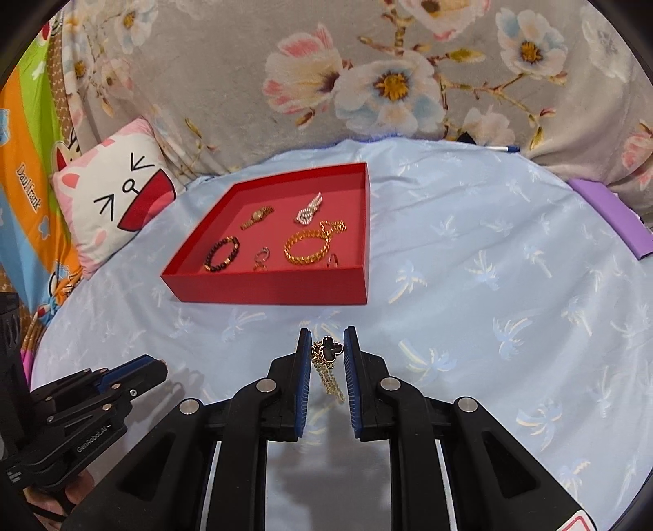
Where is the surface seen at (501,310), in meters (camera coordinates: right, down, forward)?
(0.164, 0.033, 0.197)

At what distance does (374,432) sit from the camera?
0.06 m

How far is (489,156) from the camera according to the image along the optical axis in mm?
351

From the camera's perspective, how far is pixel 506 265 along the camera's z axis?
9.01 inches

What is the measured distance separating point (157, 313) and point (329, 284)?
244 millimetres

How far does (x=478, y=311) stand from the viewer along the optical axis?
0.667 ft

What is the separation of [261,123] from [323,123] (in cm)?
14.2

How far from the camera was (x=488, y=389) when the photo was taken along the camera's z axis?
0.15 meters

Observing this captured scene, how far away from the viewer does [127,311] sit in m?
0.30

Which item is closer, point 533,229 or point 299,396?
point 299,396

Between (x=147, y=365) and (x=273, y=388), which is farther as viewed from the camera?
(x=147, y=365)

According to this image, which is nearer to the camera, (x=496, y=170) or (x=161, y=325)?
(x=161, y=325)

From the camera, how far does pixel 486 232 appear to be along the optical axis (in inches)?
10.84

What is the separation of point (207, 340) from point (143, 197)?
48.9cm

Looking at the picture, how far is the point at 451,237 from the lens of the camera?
281 millimetres

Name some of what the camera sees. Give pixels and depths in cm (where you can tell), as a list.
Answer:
- black clover pendant [332, 348]: 12.6 cm
- purple block [611, 212]
- red tray [269, 288]: 24.0 cm

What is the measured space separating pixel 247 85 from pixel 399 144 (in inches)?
13.44

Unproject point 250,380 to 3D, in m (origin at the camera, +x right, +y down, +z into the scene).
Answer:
(-0.068, 0.092, 0.199)
